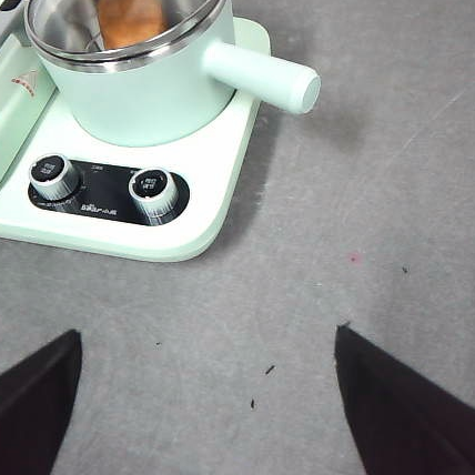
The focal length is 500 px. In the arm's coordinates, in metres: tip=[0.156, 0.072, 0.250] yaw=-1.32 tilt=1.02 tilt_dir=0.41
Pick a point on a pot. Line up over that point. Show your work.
Pot: pixel (143, 83)
Spot straight below the gripper: below the image
Offset right in the image ≈ -0.071 m
Offset up in the image ≈ 0.240 m
Image right, in the arm's axes = (cos(yaw), sin(yaw)) = (cos(-1.32), sin(-1.32)) = (0.248, -0.969)
Image up, in the arm's axes = (-sin(yaw), cos(yaw)) = (0.969, 0.248)
Move = offset right × image right + offset up × image up = -0.071 × (0.248, -0.969) + 0.240 × (0.969, 0.248) = (0.215, 0.128) m
Target = tip + move = (0.156, 0.072) + (0.215, 0.128) = (0.371, 0.200) m
Distance to move = √(0.215² + 0.128²) = 0.250 m
Lined up already (within 0.02 m)? 0.250 ≥ 0.02, so no
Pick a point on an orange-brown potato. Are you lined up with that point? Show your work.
Orange-brown potato: pixel (133, 10)
Spot straight below the gripper: below the image
Offset right in the image ≈ -0.075 m
Offset up in the image ≈ 0.296 m
Image right, in the arm's axes = (cos(yaw), sin(yaw)) = (cos(-1.32), sin(-1.32)) = (0.248, -0.969)
Image up, in the arm's axes = (-sin(yaw), cos(yaw)) = (0.969, 0.248)
Move = offset right × image right + offset up × image up = -0.075 × (0.248, -0.969) + 0.296 × (0.969, 0.248) = (0.268, 0.146) m
Target = tip + move = (0.156, 0.072) + (0.268, 0.146) = (0.424, 0.218) m
Distance to move = √(0.268² + 0.146²) = 0.305 m
Lined up (within 0.02 m)? 0.305 ≥ 0.02, so no
